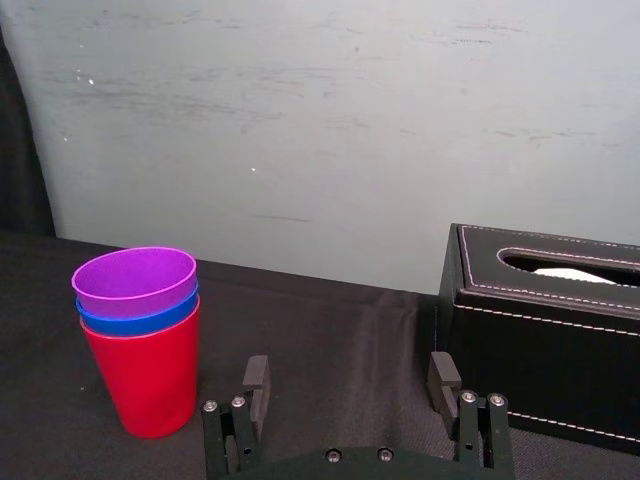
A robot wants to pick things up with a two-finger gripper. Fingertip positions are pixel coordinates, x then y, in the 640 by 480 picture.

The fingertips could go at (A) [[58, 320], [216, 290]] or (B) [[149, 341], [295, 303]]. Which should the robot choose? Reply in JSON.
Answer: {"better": "A", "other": "finger_hits_object"}

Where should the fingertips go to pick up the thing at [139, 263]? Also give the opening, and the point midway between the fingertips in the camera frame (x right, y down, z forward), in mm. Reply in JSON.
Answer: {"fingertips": [[57, 331], [217, 300]], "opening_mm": 86, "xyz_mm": [-105, 40, 229]}

